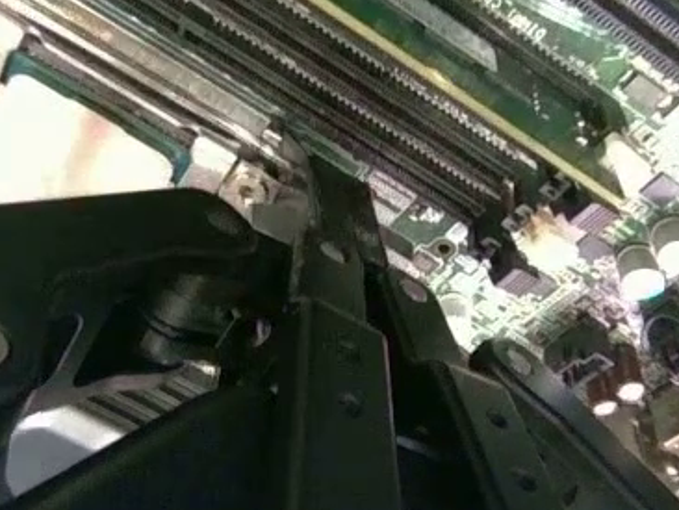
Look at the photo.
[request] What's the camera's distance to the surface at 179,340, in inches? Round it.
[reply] Approximately 4 inches.
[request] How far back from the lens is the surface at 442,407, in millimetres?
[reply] Approximately 97 millimetres.
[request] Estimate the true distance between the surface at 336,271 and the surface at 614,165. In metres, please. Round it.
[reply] Approximately 0.05 metres.
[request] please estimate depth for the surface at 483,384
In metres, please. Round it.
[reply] Approximately 0.10 metres.
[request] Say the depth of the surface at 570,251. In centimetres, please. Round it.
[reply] Approximately 14 centimetres.
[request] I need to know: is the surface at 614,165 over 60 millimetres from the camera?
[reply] Yep.
